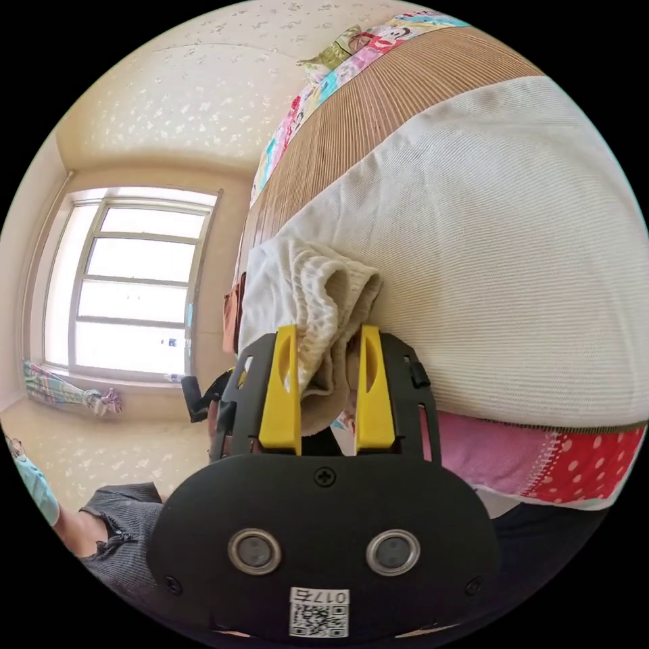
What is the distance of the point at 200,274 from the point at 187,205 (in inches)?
37.22

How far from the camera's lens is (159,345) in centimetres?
150.9

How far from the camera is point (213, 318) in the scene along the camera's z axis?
5.509 ft

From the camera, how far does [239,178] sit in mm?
1639

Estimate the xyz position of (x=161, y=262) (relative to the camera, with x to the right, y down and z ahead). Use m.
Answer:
(-1.748, -0.742, 1.504)

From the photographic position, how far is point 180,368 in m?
1.609

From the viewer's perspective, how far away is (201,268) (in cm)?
158.3

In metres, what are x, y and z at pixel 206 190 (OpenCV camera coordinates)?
(-1.298, -1.548, 1.488)

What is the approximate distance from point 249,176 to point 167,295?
5.312 ft

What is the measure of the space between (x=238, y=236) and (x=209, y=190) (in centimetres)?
67.7

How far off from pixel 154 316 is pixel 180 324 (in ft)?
1.052

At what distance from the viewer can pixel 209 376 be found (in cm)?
166.6

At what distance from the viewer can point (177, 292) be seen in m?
1.614

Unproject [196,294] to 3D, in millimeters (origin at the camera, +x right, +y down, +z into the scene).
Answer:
(-1245, -363, 1572)

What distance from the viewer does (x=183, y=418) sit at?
1503 mm

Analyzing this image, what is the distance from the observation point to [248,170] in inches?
61.20

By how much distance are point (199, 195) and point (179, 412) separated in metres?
2.311

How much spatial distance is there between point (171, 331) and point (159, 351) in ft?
0.831
